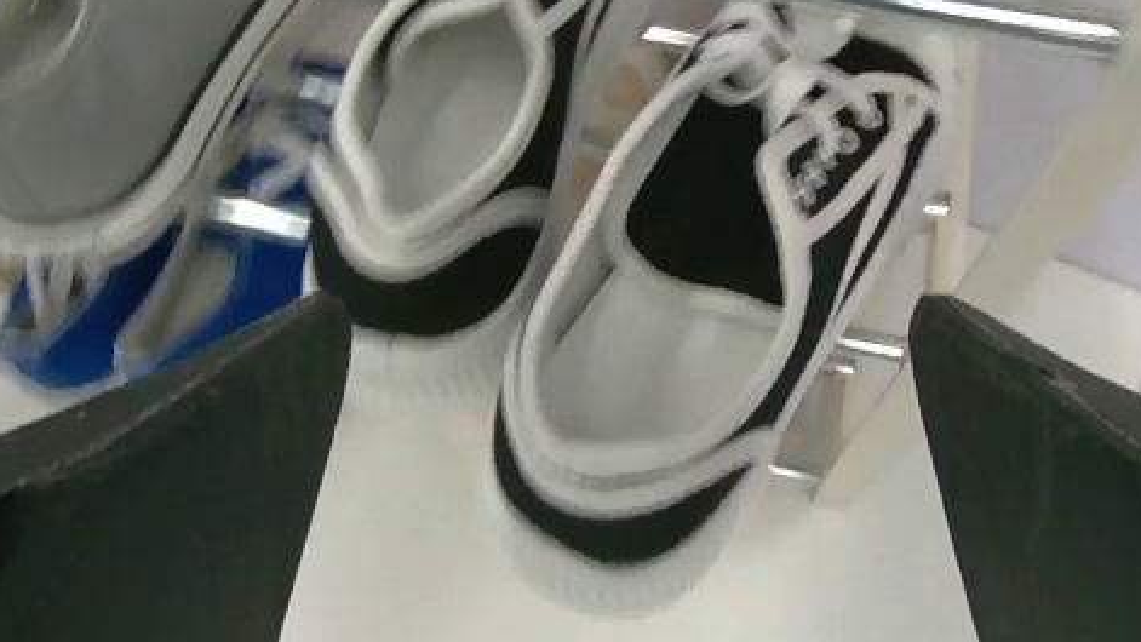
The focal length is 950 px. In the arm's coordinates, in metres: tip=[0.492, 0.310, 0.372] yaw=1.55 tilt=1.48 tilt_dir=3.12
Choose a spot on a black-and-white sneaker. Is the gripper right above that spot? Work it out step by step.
Black-and-white sneaker: pixel (744, 214)
Spot straight below the gripper: (615, 477)
Error right in the picture ≈ 0.035 m
Error up in the picture ≈ 0.082 m
Picture right, in the arm's axes = (cos(yaw), sin(yaw)) = (cos(1.55), sin(1.55)) = (0.021, 1.000)
Picture up, in the arm's axes = (-sin(yaw), cos(yaw)) = (-1.000, 0.021)
Move = error right × picture right + error up × picture up = 0.035 × (0.021, 1.000) + 0.082 × (-1.000, 0.021) = (-0.081, 0.037) m
Target = tip + move = (0.492, 0.310) + (-0.081, 0.037) = (0.411, 0.347) m
Length of the move = √((-0.081)² + 0.037²) = 0.089 m
Lined up (within 0.02 m)? 0.089 ≥ 0.02, so no
